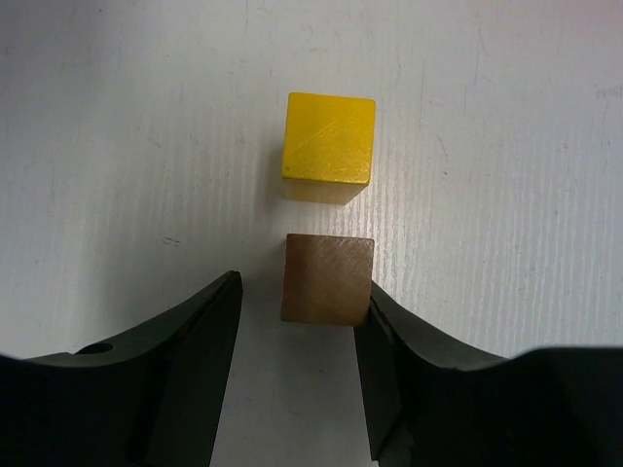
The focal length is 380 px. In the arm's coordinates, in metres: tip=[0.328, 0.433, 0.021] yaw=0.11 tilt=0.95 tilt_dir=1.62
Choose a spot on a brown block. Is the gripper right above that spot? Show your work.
Brown block: pixel (327, 276)
Where the gripper would land: (295, 281)
Gap right in the image ≈ 0.007 m
Gap up in the image ≈ 0.004 m
Image right, in the arm's axes = (cos(yaw), sin(yaw)) = (cos(0.11), sin(0.11)) = (0.994, 0.110)
Image up, in the arm's axes = (-sin(yaw), cos(yaw)) = (-0.110, 0.994)
Move = gap right × image right + gap up × image up = 0.007 × (0.994, 0.110) + 0.004 × (-0.110, 0.994) = (0.007, 0.005) m
New position = tip + move = (0.328, 0.433) + (0.007, 0.005) = (0.335, 0.438) m
Distance to move = √(0.007² + 0.005²) = 0.009 m
Lined up (within 0.02 m)? 0.009 < 0.02, so yes
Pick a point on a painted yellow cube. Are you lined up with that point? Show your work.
Painted yellow cube: pixel (329, 128)
Where the gripper would land: (295, 281)
Gap right in the image ≈ 0.007 m
Gap up in the image ≈ 0.045 m
Image right, in the arm's axes = (cos(yaw), sin(yaw)) = (cos(0.11), sin(0.11)) = (0.994, 0.110)
Image up, in the arm's axes = (-sin(yaw), cos(yaw)) = (-0.110, 0.994)
Move = gap right × image right + gap up × image up = 0.007 × (0.994, 0.110) + 0.045 × (-0.110, 0.994) = (0.002, 0.045) m
New position = tip + move = (0.328, 0.433) + (0.002, 0.045) = (0.330, 0.478) m
Distance to move = √(0.002² + 0.045²) = 0.045 m
Lined up (within 0.02 m)? 0.045 ≥ 0.02, so no
